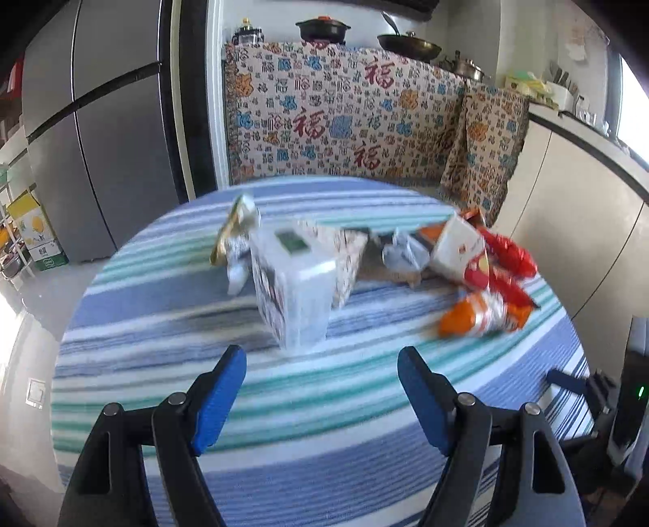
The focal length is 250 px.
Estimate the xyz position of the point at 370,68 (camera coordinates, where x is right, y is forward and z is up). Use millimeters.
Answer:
(182, 639, 758)

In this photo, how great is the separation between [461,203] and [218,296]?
1.15m

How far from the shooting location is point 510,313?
19.9 centimetres

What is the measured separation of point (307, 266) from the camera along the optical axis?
0.14m

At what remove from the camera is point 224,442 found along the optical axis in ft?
0.45

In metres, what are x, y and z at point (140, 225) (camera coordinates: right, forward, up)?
(-0.780, 0.862, 0.238)

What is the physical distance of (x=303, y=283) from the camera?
13.8cm

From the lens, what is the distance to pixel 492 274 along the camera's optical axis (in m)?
0.24

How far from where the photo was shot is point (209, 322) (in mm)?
209

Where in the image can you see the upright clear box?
(290, 284)

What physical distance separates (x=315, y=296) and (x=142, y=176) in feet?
3.19

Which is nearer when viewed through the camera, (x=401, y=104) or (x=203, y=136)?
(x=203, y=136)

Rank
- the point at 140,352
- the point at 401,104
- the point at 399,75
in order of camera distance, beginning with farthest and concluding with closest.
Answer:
the point at 401,104, the point at 399,75, the point at 140,352

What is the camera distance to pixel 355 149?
882 millimetres

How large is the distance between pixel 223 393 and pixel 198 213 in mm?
333

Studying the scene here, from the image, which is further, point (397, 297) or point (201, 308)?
point (397, 297)

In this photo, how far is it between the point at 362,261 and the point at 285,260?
111mm

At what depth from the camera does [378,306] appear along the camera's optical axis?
23.9 cm
